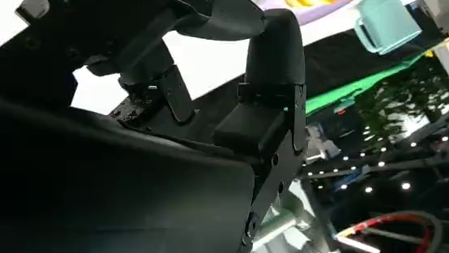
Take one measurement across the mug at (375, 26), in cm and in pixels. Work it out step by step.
Real size ≈ 9.2 cm
Opposite edges: (359, 38), (404, 8)
Size in pixels = √((404 - 359)² + (38 - 8)²) = 54 px
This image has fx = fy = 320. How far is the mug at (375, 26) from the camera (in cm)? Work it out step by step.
Distance from the camera = focal length · real size / size in pixels = 320 · 9.2 / 54 = 54.5 cm
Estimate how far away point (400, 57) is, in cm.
108.8
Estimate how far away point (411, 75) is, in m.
4.092
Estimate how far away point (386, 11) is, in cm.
53.6
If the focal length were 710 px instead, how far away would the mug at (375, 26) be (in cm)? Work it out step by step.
Distance from the camera = focal length · real size / size in pixels = 710 · 9.2 / 54 = 121.0 cm
